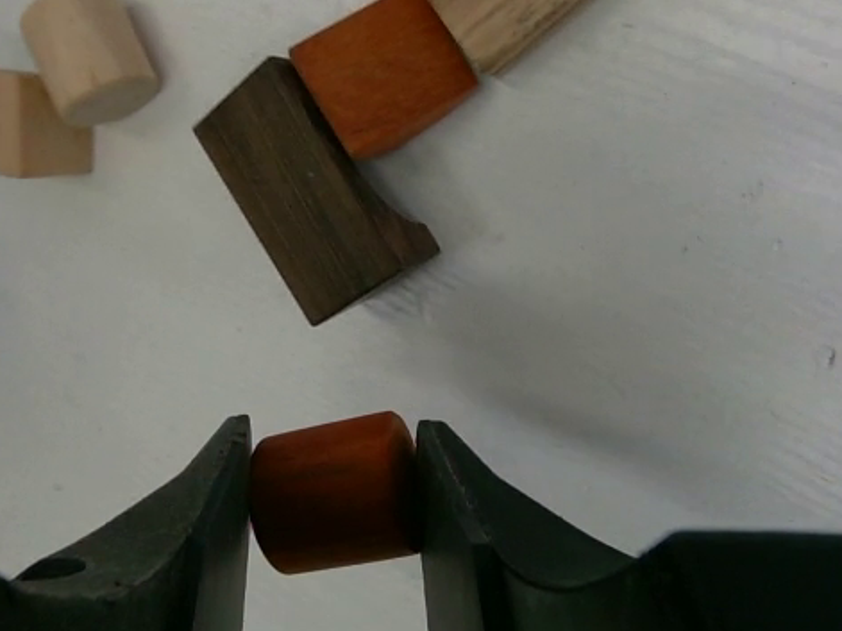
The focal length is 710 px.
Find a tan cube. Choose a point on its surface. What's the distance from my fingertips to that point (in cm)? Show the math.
Where the fingertips would meet: at (342, 417), depth ≈ 14.9 cm
Tan cube: at (6, 126), depth ≈ 20.8 cm
Forward = object depth - fingertip depth = 20.8 - 14.9 = 5.9 cm
Right of the fingertips ≈ -10.1 cm
Down from the fingertips ≈ -8.0 cm
Straight-line distance = sqrt(forward^2 + right^2 + down^2) = sqrt(5.9^2 + (-10.1)^2 + (-8.0)^2) = 14.2 cm
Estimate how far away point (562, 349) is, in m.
0.173
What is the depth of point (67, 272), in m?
0.237
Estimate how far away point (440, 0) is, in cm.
16.0
